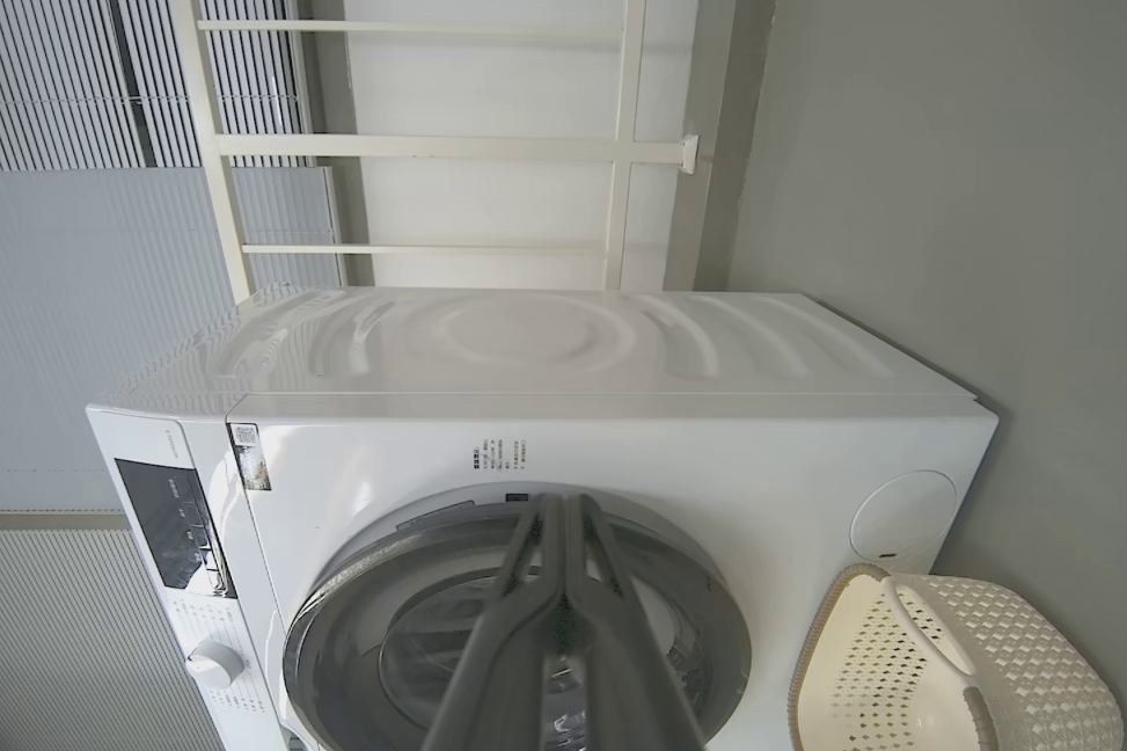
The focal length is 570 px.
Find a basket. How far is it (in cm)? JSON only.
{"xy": [1033, 697], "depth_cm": 37.6}
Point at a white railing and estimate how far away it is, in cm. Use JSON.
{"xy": [454, 148], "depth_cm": 100.8}
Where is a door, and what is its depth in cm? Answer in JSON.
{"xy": [361, 615], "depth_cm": 51.3}
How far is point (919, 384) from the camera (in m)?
0.520
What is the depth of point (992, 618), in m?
0.433
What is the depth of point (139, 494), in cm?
50.3
